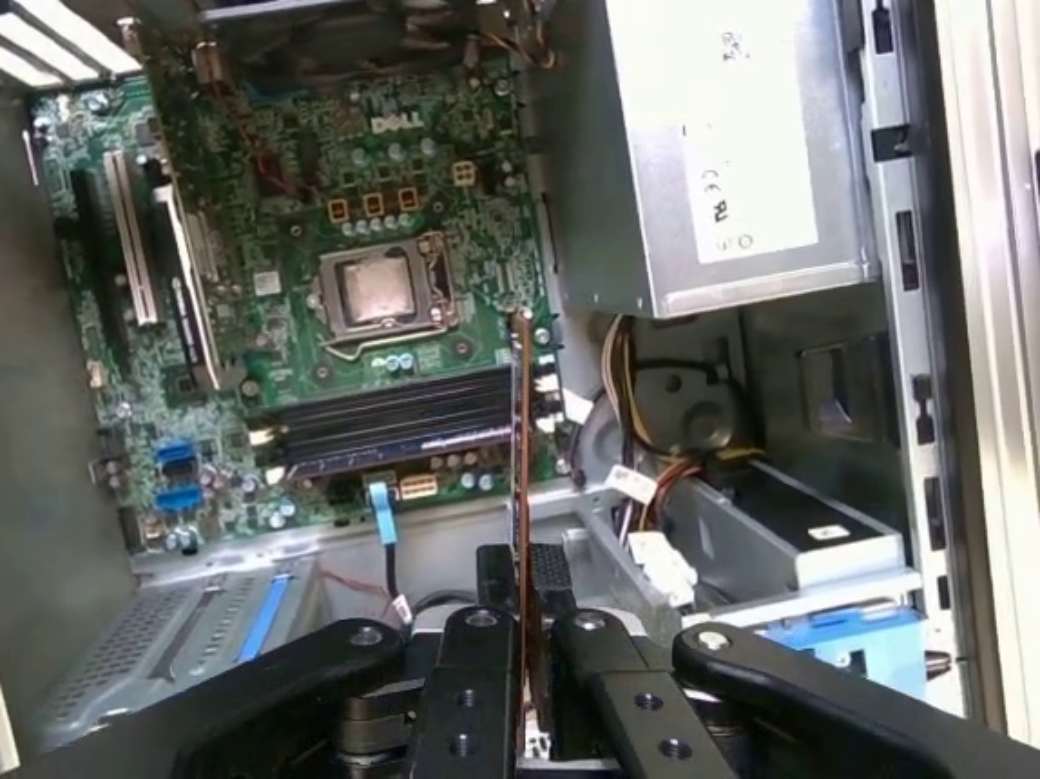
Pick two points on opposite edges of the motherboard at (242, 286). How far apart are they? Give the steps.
Physical size: about 24.4 cm
Edge pixels: (74, 316), (537, 236)
Size in pixels = sqrt((537 - 74)^2 + (316 - 236)^2) = 470 px
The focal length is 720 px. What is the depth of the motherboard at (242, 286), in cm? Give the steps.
Depth = focal length * physical size / size in pixels = 720 * 24.4 / 470 = 37.4 cm
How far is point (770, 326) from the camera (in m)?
0.366
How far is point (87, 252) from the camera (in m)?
0.363
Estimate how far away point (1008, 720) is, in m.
0.247
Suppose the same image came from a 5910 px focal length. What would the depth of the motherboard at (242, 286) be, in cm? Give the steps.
Depth = focal length * physical size / size in pixels = 5910 * 24.4 / 470 = 306.8 cm
